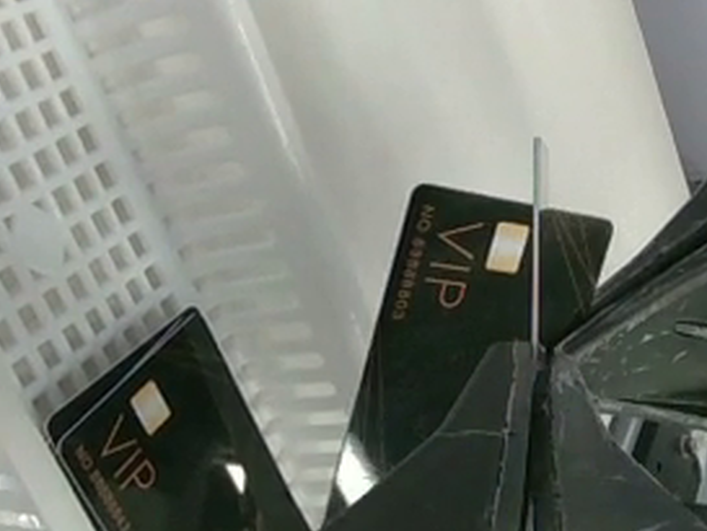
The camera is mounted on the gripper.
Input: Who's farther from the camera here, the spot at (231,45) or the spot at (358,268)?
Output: Looks like the spot at (358,268).
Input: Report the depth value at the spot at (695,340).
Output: Estimated at 234 millimeters.
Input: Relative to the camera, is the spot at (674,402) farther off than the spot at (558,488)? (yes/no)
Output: yes
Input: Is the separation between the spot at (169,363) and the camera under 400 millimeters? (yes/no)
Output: yes
